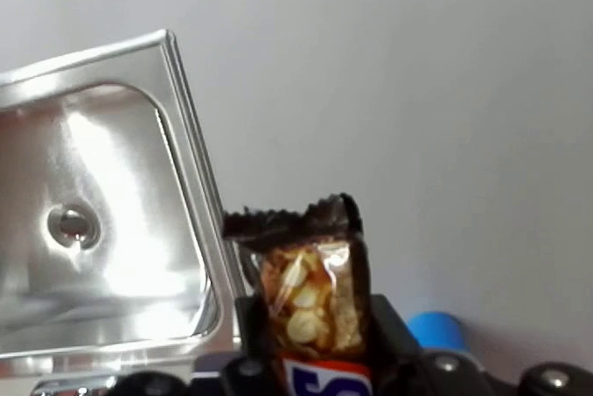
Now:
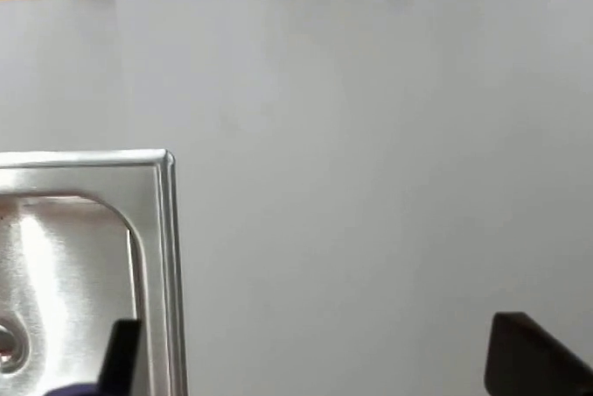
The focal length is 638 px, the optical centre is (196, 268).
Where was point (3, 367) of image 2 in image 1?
[83, 245]
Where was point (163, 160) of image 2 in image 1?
[166, 39]
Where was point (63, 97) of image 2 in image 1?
[74, 4]
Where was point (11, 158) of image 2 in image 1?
[46, 65]
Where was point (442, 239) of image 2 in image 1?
[406, 51]
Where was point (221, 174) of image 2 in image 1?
[214, 38]
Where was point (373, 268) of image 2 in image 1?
[354, 89]
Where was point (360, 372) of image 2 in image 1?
[361, 179]
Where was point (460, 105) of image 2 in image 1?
out of view
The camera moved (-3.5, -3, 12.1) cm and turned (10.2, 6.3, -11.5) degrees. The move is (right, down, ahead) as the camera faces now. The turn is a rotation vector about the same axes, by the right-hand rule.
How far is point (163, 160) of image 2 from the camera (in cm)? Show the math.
In image 1: (166, 39)
Lens distortion: small
Without the rotation = (166, 39) rotated by (-10.2, -6.3, 11.5) degrees = (132, 151)
Disparity in x = 132 − 163 = -31 px
Pixels from centre = 132 − 196 = -64 px
Depth = (focal length × move right − pixels from centre × move ahead) / disparity = (638 × (-3.5) − (-64) × 12.1) / (-31) = (-2233 − (-774.4)) / (-31) = -1458.6 / (-31) = 47.1 cm
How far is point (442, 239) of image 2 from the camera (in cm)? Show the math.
In image 1: (406, 51)
Lens distortion: small
Without the rotation = (406, 51) rotated by (-10.2, -6.3, 11.5) degrees = (350, 211)
Disparity in x = 350 − 442 = -92 px
Pixels from centre = 350 − 196 = 154 px
Depth = (focal length × move right − pixels from centre × move ahead) / disparity = (638 × (-3.5) − 154 × 12.1) / (-92) = (-2233 − 1863.4) / (-92) = -4096.4 / (-92) = 44.5 cm
